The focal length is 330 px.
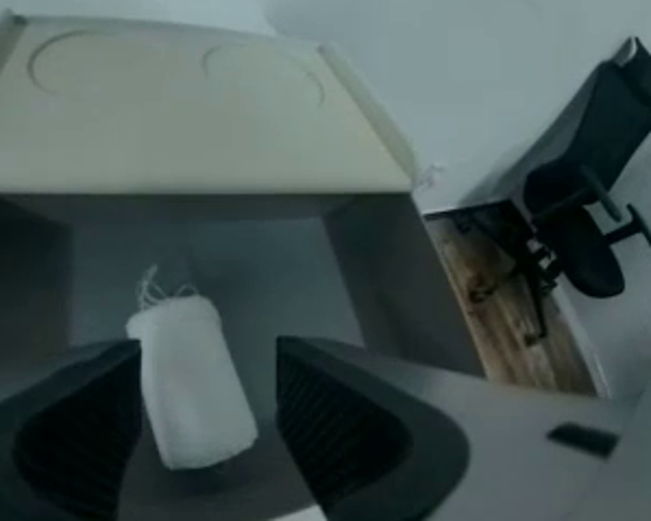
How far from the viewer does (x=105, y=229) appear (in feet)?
0.454

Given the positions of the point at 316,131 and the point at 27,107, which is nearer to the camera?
the point at 27,107

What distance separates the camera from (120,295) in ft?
0.441

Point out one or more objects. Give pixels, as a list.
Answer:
- black office chair [586,206]

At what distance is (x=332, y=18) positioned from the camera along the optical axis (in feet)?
1.332

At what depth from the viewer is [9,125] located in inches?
3.12

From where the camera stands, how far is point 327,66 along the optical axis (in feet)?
0.698

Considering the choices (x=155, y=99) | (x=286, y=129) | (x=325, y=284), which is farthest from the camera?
(x=325, y=284)

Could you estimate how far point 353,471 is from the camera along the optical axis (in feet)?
0.243

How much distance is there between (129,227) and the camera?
0.146 meters

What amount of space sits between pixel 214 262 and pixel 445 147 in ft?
3.126

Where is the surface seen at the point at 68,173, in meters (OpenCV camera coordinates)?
(-0.090, -0.028, 0.088)

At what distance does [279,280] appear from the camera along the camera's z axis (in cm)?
18.7

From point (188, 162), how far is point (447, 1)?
609mm

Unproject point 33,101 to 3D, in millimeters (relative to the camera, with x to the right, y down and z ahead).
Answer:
(-120, -64, 88)

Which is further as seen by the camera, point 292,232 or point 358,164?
point 292,232

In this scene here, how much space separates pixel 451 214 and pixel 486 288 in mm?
367

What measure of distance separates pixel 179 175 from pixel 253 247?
7.9cm
